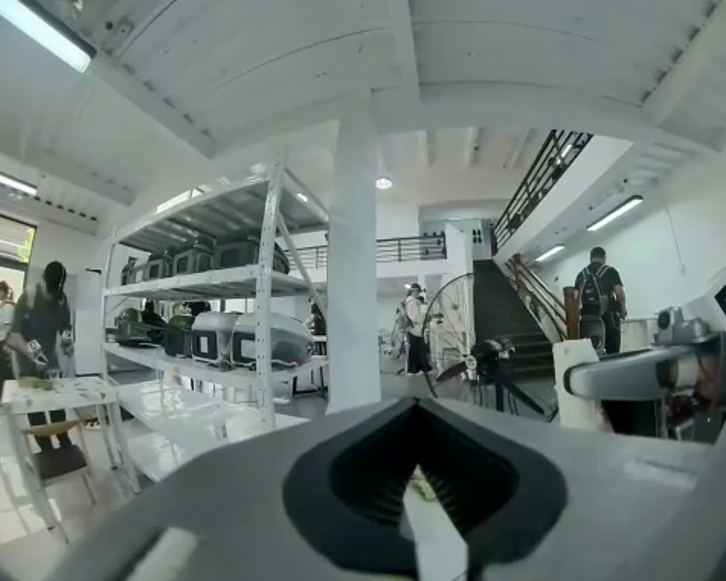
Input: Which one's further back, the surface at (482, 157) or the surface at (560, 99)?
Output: The surface at (482, 157).
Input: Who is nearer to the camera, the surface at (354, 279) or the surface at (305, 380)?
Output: The surface at (354, 279).
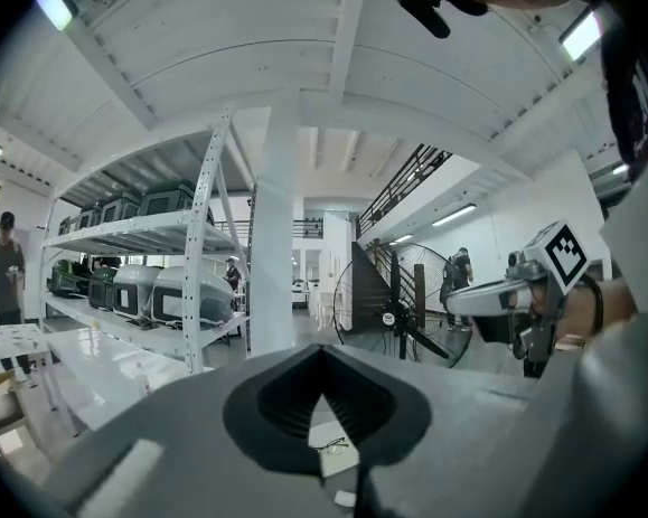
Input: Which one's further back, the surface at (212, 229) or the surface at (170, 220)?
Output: The surface at (212, 229).
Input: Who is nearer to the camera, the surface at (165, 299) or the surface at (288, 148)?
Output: The surface at (165, 299).
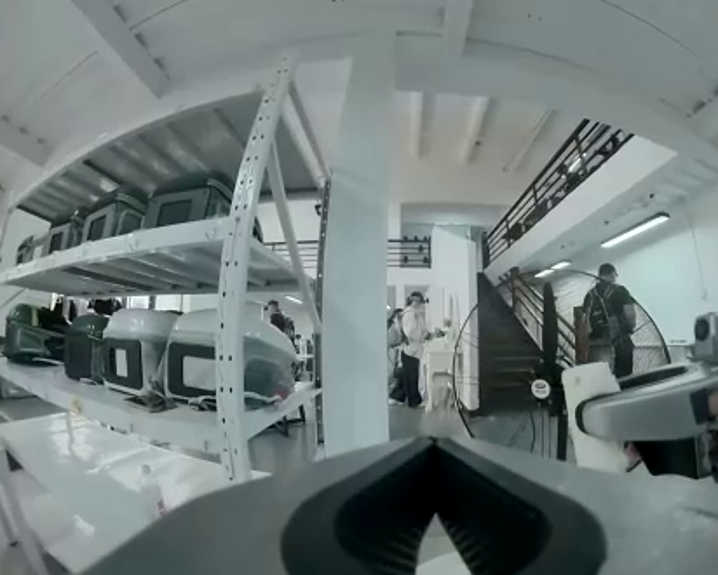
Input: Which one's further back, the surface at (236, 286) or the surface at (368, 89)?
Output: The surface at (368, 89).
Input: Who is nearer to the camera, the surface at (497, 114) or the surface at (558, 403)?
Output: The surface at (558, 403).
